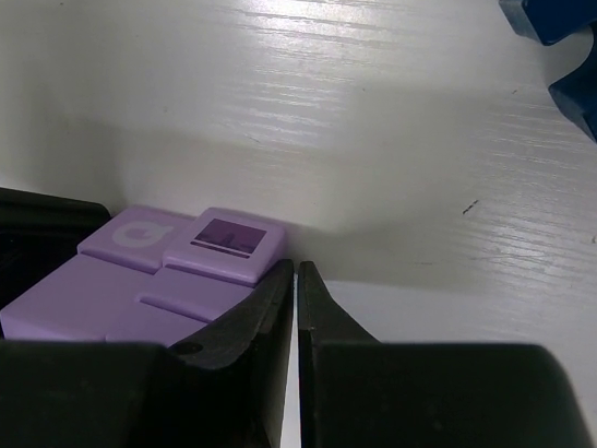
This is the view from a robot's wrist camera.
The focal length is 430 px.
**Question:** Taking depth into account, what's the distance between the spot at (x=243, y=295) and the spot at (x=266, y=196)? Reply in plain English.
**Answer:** Roughly 0.038 m.

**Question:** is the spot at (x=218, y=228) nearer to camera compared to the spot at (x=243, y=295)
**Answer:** nope

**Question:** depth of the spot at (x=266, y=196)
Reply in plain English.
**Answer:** I'd estimate 0.143 m.

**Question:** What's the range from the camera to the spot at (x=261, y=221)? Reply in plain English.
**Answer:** That's 0.148 m.

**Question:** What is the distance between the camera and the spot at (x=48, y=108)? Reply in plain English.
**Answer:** Its depth is about 0.150 m.

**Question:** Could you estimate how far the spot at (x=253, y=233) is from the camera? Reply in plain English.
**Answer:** I'd say 0.140 m.

